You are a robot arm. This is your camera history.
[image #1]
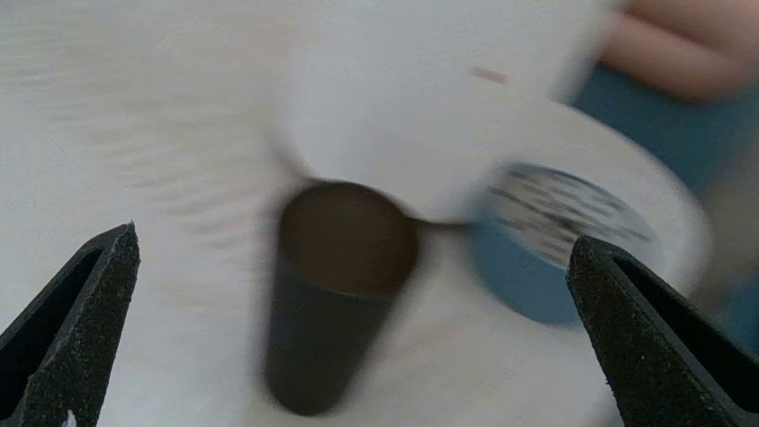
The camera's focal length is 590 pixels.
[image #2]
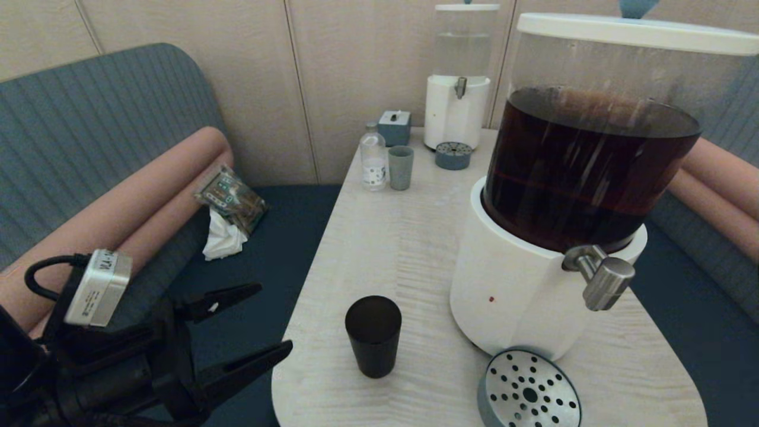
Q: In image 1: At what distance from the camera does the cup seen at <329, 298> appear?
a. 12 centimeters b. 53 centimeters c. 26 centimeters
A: c. 26 centimeters
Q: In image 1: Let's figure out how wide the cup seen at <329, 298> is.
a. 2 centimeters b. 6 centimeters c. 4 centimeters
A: b. 6 centimeters
